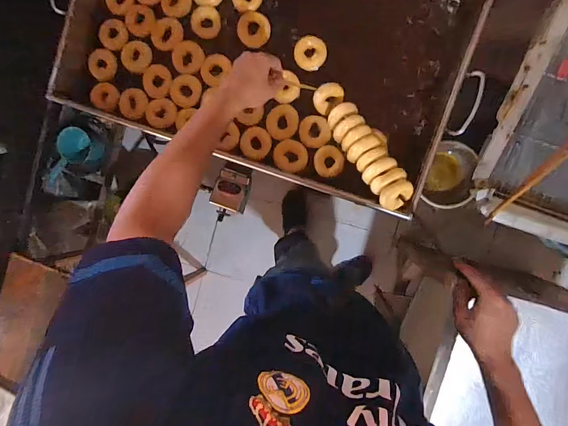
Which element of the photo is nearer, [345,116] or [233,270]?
[345,116]

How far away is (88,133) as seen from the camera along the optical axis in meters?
1.437

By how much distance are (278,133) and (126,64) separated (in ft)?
1.324

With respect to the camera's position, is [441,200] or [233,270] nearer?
[441,200]

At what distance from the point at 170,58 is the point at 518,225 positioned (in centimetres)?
83.8

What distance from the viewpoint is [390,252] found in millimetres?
1588

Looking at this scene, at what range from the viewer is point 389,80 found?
77.2 cm

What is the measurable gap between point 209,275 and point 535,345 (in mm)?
1288

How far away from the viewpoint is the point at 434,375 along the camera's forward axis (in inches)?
34.65

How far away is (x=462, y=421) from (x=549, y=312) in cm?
32.7

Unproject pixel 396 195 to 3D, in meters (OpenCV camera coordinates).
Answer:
(0.220, -0.035, 0.671)

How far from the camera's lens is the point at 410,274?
132.8 centimetres

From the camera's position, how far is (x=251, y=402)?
0.270 m

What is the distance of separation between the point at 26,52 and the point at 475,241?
1.959m

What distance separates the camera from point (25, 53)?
1.042 m

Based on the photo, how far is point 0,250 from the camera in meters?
1.035

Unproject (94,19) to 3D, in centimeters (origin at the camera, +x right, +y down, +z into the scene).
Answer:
(-44.5, -45.6, 80.5)

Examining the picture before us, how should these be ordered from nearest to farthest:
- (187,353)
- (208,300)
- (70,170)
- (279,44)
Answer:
(187,353) → (279,44) → (70,170) → (208,300)

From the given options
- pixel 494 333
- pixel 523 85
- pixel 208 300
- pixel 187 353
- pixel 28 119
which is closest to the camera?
pixel 187 353

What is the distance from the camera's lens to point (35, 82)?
106.2 centimetres

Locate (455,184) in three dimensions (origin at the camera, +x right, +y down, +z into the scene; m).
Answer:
(0.537, -0.090, 1.074)

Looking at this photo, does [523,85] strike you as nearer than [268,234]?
Yes

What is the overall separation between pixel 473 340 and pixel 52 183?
5.272 feet
